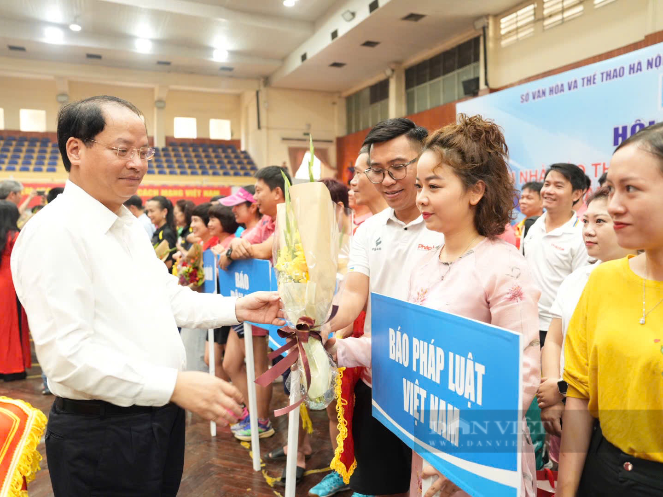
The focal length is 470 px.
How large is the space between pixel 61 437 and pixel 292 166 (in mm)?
15765

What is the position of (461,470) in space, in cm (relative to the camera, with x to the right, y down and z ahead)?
(28, 48, 101)

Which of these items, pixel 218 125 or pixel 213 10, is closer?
pixel 213 10

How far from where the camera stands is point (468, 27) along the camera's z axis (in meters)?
10.3

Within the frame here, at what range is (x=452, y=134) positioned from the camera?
4.09ft

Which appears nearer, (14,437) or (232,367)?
(14,437)

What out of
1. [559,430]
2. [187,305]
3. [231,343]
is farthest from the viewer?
[231,343]

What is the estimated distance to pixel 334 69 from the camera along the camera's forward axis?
1358 cm

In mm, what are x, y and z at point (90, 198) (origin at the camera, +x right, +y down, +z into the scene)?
(-666, -139, 1301)

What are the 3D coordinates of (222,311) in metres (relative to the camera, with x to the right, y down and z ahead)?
(-0.39, 0.22, 1.67)

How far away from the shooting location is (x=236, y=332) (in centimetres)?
296

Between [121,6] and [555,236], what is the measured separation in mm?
10972

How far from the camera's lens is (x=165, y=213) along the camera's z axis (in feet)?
15.4

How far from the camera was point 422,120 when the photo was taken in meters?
11.9

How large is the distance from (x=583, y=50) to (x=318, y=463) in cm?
792

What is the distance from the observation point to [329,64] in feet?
43.1

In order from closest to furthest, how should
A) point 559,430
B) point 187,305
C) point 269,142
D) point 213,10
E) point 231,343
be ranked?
point 559,430 < point 187,305 < point 231,343 < point 213,10 < point 269,142

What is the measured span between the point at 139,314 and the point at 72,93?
17399mm

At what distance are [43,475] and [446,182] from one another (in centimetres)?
280

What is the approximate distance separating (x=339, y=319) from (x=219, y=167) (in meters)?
15.8

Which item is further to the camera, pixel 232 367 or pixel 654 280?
pixel 232 367

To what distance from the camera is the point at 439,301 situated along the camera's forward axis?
1.21 metres

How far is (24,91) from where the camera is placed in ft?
52.0
